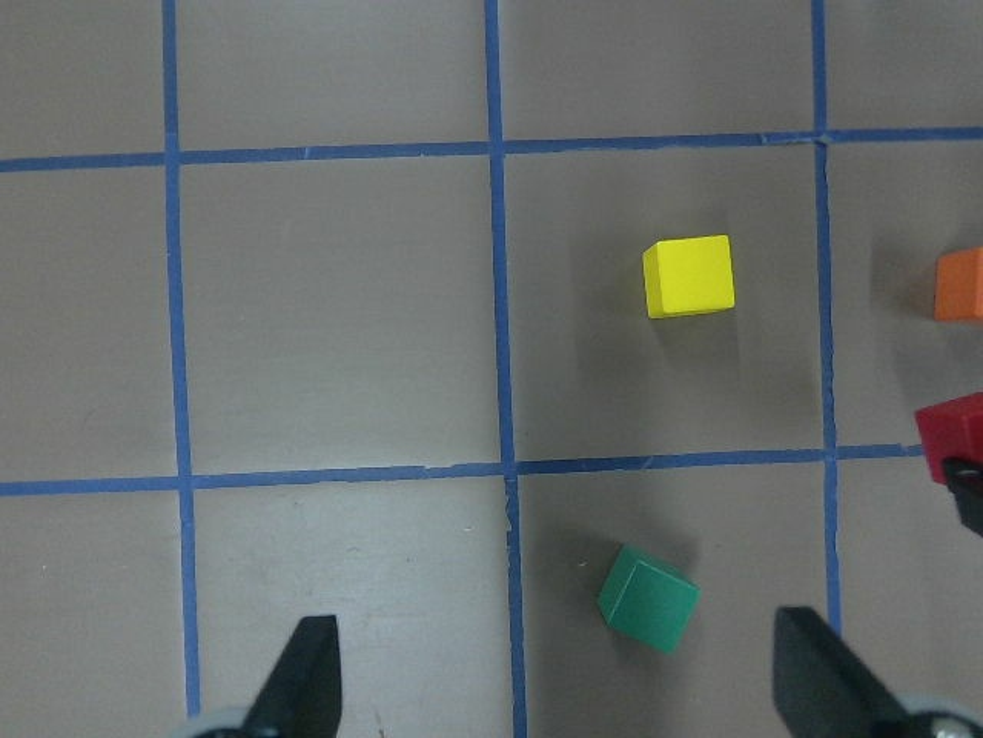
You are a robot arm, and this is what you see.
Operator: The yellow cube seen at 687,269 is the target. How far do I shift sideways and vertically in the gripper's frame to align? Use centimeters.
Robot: In the gripper frame, pointing the fingers straight at the yellow cube seen at 687,269 calls for a shift of 11.4 cm right and 8.9 cm up.
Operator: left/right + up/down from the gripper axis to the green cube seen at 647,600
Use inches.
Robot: To center the green cube seen at 647,600 on the tool axis, the gripper moves 3.4 in right and 5.2 in down.
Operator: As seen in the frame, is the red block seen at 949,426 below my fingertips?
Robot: No.
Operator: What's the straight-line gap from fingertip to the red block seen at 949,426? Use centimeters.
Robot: I estimate 33.7 cm.
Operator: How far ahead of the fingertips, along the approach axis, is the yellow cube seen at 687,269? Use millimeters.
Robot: 334 mm along the approach axis.
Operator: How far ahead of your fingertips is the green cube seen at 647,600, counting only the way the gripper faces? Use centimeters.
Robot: 30.7 cm in the pointing direction.
